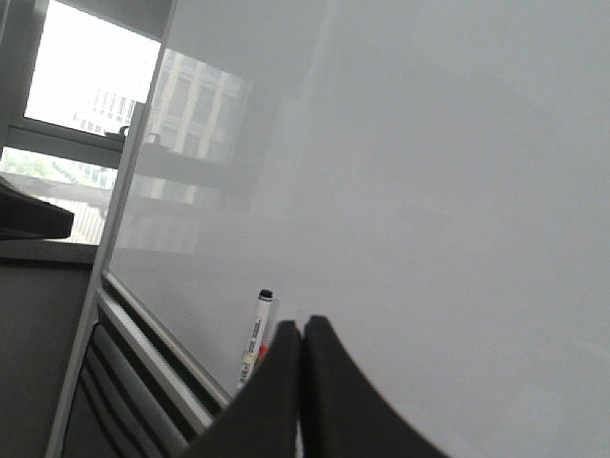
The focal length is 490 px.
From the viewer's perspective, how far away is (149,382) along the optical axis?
713mm

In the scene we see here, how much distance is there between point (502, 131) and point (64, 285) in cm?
80.5

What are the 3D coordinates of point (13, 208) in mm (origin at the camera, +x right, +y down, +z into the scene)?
(-212, -15, 364)

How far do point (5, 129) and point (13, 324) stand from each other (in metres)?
0.740

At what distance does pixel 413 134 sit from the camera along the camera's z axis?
416mm

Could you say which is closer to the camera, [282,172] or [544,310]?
[544,310]

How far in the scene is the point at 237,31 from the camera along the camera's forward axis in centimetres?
64.0

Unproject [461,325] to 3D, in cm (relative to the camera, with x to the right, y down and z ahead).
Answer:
(11.6, 7.1, 36.7)

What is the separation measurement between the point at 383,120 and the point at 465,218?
0.125 meters

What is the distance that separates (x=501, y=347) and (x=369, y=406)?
29.7cm

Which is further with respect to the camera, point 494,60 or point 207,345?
point 207,345

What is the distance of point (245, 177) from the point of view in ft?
1.954

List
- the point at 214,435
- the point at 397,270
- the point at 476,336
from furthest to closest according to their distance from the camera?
the point at 397,270 → the point at 476,336 → the point at 214,435

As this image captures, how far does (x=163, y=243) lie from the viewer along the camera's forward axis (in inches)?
28.67

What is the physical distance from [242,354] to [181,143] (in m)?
0.330

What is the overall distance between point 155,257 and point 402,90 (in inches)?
18.34

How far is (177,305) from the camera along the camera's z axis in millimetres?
677

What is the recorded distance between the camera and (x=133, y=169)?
824mm

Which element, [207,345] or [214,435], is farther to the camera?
[207,345]

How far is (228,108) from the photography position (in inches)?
25.24

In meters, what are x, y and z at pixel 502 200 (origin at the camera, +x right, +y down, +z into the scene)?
(0.139, -0.020, 0.348)

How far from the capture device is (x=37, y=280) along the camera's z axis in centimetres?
86.8

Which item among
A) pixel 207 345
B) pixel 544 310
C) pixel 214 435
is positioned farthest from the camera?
pixel 207 345
